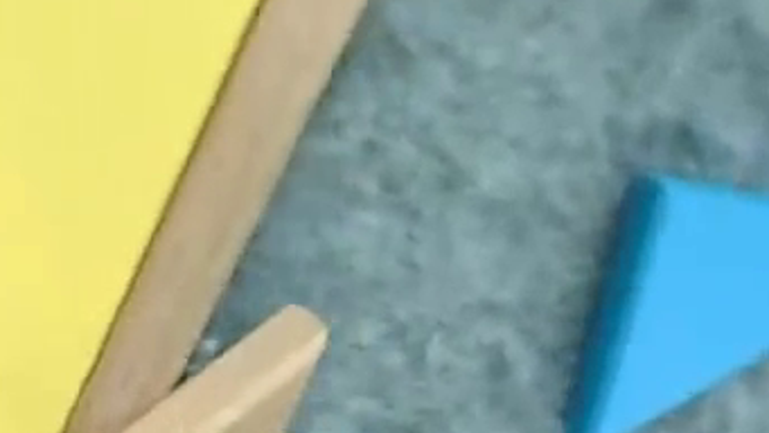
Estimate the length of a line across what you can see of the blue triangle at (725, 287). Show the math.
Real size ≈ 2.4 cm
Endpoints: (662, 175), (764, 356)
Size in pixels = √((764 - 662)² + (356 - 175)²) = 208 px
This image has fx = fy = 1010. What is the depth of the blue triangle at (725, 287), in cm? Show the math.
Distance = focal length × real size / size in pixels = 1010 × 2.4 / 208 = 11.7 cm
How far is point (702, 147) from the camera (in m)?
0.117
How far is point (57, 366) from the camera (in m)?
0.117
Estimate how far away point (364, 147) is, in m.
0.118
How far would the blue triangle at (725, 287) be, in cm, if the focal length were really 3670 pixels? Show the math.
Distance = focal length × real size / size in pixels = 3670 × 2.4 / 208 = 42.3 cm
